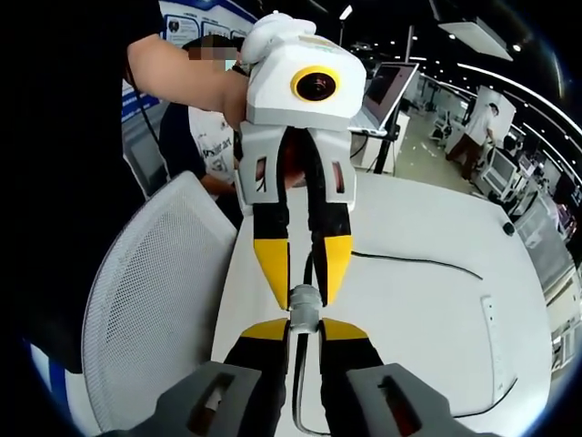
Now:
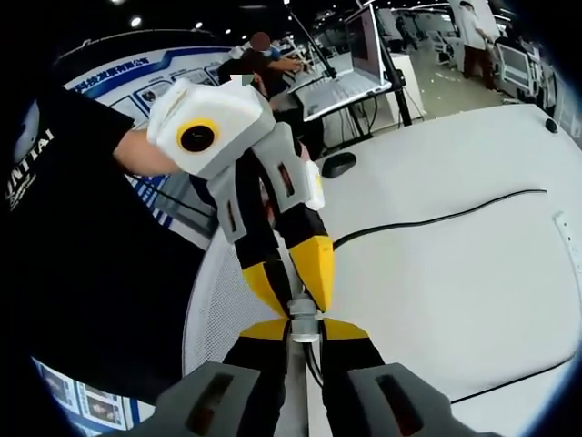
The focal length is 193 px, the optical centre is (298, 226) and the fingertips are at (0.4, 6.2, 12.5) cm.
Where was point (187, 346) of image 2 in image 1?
[96, 294]
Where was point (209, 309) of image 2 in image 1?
[129, 261]
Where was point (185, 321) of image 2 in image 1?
[100, 265]
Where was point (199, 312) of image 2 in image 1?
[119, 261]
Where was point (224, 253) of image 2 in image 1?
[166, 210]
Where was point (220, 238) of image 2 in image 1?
[170, 192]
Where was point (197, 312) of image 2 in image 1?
[117, 260]
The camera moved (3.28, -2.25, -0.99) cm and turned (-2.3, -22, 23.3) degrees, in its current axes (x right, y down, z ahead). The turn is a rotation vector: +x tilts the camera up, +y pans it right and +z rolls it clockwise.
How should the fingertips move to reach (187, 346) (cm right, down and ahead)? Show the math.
In image 1: (96, 294)
Lens distortion: too large to triangulate
Depth ≈ 21.2 cm
Right of the camera ≈ -16.5 cm
Down from the camera ≈ 17.9 cm
From the fingertips = (right, down, depth) − fingertips = (-16.5, 17.9, 21.2) − (0.4, 6.2, 12.5) = (-16.9, 11.7, 8.7) cm
Between the fingers? no
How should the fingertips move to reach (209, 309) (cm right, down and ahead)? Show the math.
In image 1: (129, 261)
Lens distortion: too large to triangulate
Depth ≈ 26.8 cm
Right of the camera ≈ -14.3 cm
Down from the camera ≈ 13.5 cm
From the fingertips = (right, down, depth) − fingertips = (-14.3, 13.5, 26.8) − (0.4, 6.2, 12.5) = (-14.7, 7.3, 14.3) cm
Between the fingers? no
